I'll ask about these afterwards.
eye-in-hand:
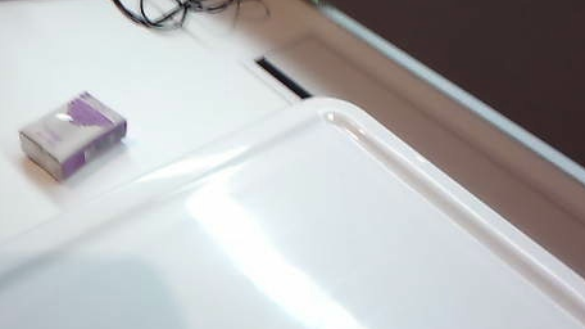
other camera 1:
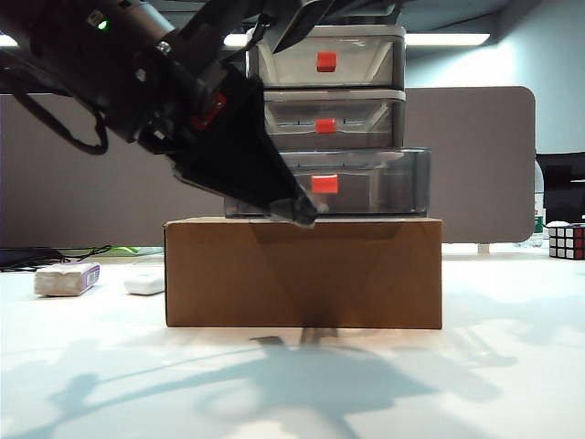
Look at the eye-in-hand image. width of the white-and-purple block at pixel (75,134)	5 centimetres
